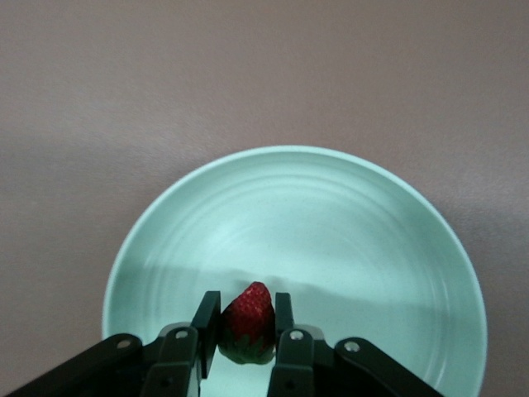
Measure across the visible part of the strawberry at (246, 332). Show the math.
Real size ≈ 3.3 cm
Edges: (246, 288), (246, 363)
Apparent size = 363 - 288 = 75 px
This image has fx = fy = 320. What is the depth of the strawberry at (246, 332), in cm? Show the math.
Distance from the camera = focal length × real size / apparent size = 320 × 3.3 / 75 = 14.1 cm
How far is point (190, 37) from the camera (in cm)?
18.8
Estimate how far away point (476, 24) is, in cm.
17.7
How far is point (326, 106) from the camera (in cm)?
18.5
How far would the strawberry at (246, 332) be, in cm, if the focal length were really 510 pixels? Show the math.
Distance from the camera = focal length × real size / apparent size = 510 × 3.3 / 75 = 22.4 cm
